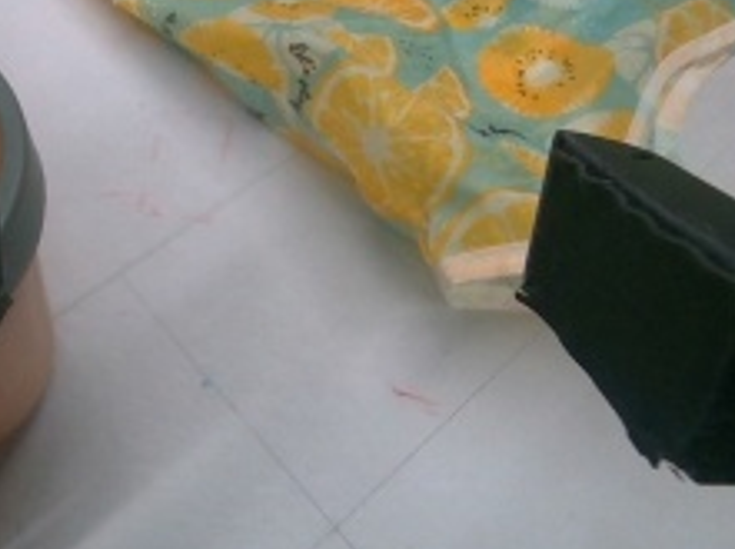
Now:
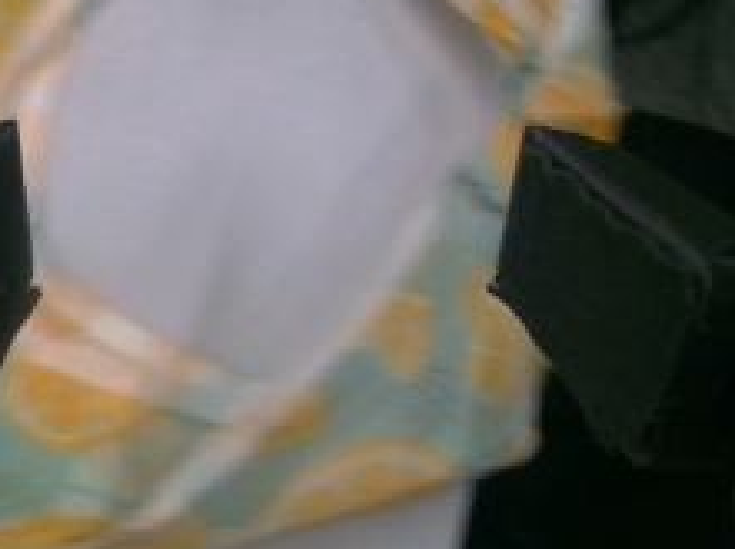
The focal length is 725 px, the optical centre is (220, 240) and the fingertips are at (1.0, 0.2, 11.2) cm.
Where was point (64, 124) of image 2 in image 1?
[699, 105]
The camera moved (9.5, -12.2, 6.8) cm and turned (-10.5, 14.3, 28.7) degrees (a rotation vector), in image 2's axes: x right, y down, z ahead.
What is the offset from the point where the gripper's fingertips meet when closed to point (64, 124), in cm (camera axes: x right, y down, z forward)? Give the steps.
Same point in image 1: (699, 105)
Lens distortion: small
Corrected for the turn = (699, 105) rotated by (10.5, -14.3, -28.7) degrees = (357, -179)
Parallax in y = -179 - 124 = -303 px
Pixels from centre = -179 - 240 = -419 px
Depth = (focal length * move down - pixels from centre * move ahead) / parallax = (725 * (-12.2) - (-419) * 6.8) / (-303) = (-8845 - (-2849.2)) / (-303) = -5995.8 / (-303) = 19.8 cm
Right of the camera = (x - centre x) * depth / focal length = (64 - 220) * 19.8 / 725 = -4.3 cm
Down from the camera = (y - centre y) * depth / focal length = (124 - 240) * 19.8 / 725 = -3.2 cm
Offset = (right, down, depth) - fingertips = (-4.3, -3.2, 19.8) - (1.0, 0.2, 11.2) = (-5.3, -3.4, 8.6) cm
Between the fingers? no
